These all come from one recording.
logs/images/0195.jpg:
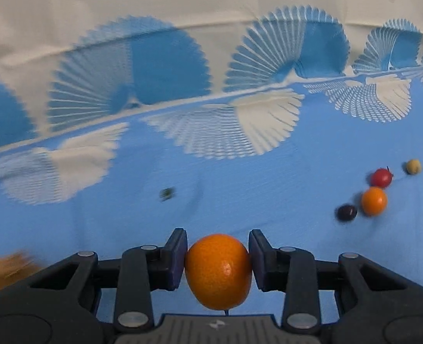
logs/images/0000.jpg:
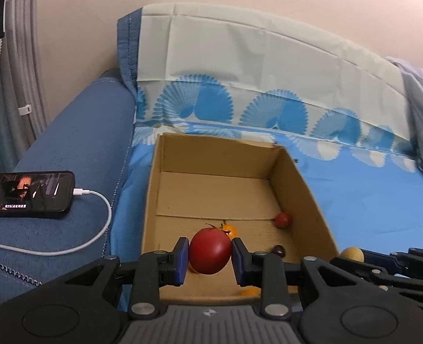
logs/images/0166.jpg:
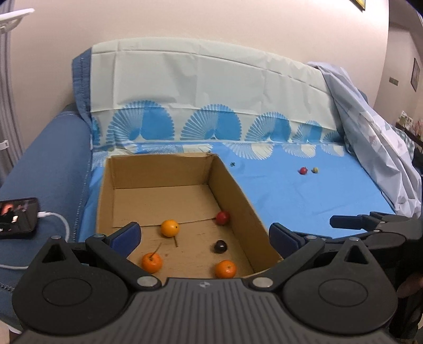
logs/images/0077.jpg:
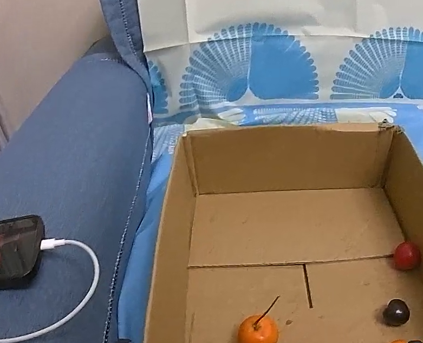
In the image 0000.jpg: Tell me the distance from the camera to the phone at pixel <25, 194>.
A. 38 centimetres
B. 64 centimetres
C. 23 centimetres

C

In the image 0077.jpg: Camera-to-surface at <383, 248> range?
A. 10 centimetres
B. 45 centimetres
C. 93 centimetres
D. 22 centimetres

B

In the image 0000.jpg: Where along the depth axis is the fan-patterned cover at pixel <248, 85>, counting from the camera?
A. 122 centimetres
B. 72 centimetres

B

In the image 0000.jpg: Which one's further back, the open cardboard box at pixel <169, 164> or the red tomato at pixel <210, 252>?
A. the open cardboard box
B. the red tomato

A

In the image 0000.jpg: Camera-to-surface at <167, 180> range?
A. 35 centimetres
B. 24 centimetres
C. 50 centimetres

C

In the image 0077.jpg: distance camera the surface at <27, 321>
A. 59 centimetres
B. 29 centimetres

B

